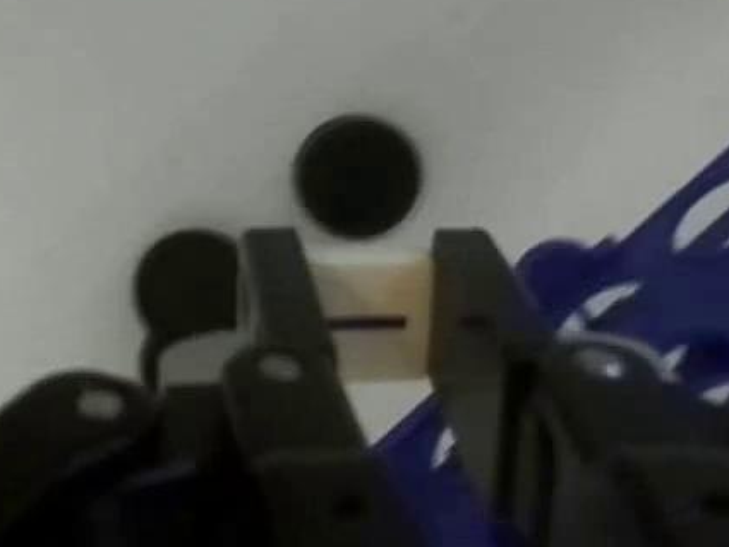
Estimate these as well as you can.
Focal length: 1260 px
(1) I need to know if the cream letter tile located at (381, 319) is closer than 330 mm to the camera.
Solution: yes
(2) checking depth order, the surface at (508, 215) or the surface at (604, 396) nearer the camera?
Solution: the surface at (604, 396)
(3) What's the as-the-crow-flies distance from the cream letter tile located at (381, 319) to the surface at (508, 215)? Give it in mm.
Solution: 178 mm
